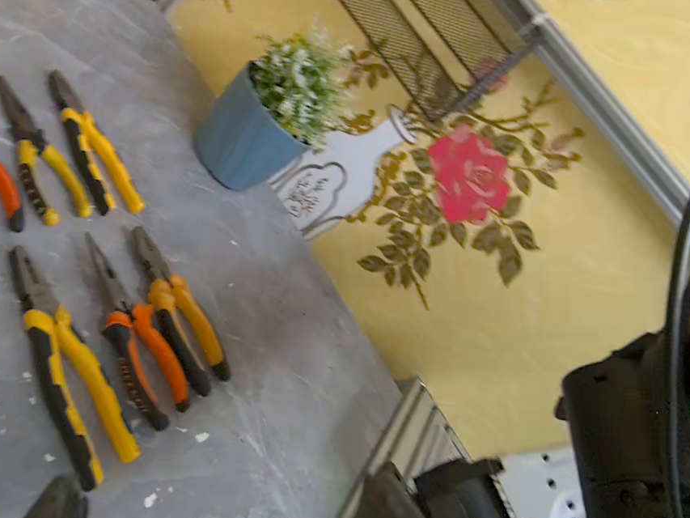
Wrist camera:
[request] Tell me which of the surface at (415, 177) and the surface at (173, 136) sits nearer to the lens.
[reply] Going with the surface at (173, 136).
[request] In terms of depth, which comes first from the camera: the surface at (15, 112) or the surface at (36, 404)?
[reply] That would be the surface at (36, 404).
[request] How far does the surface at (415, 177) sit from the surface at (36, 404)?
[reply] About 0.609 meters.
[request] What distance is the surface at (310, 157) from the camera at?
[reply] Looks like 0.868 meters.
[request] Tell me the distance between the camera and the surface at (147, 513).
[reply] I'd say 0.394 meters.
